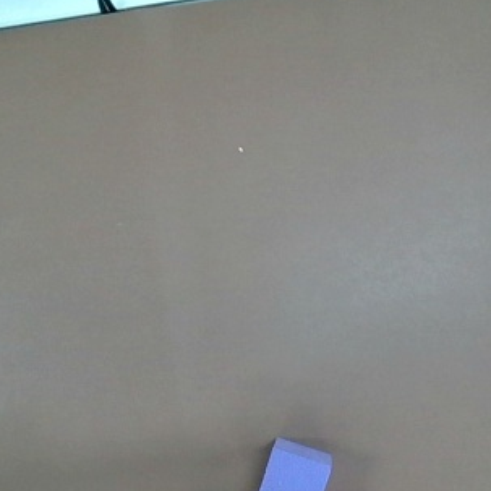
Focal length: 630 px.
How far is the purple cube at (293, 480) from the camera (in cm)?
60.1
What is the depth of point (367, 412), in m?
0.65
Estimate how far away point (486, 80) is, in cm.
64.6
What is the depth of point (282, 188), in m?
0.65
